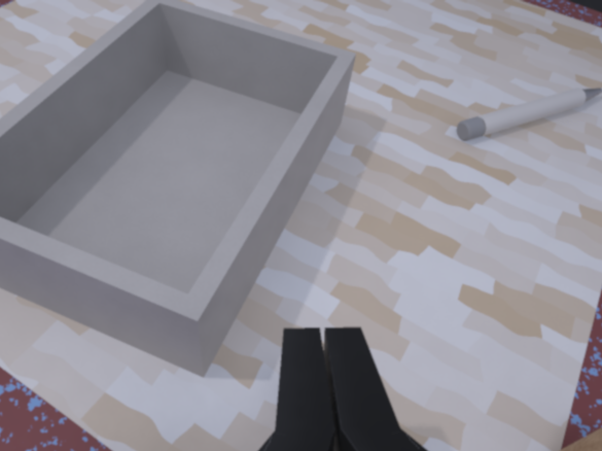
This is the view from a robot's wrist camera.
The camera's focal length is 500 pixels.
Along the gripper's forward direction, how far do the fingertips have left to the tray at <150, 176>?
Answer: Looks like 11.3 cm.
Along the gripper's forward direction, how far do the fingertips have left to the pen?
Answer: Looks like 16.0 cm.
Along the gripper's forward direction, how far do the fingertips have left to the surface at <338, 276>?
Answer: Looks like 7.6 cm.
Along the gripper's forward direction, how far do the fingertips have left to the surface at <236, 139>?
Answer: Looks like 13.7 cm.
